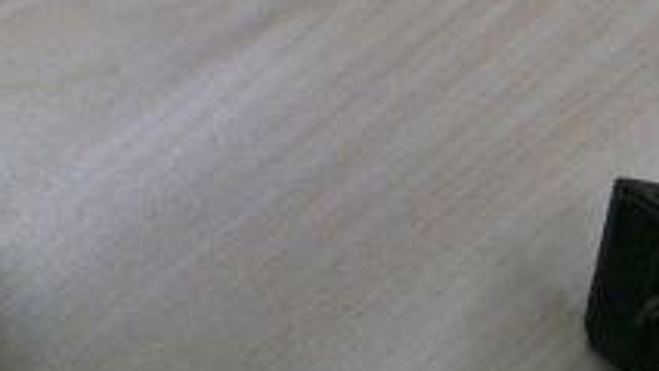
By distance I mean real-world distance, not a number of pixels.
Straight-line distance, point (211, 146) to point (502, 338): 5.3 centimetres.
The distance between the camera and point (589, 214) comes out to 11.7 centimetres.
The distance between the lens and point (502, 338) is 10.6 centimetres.
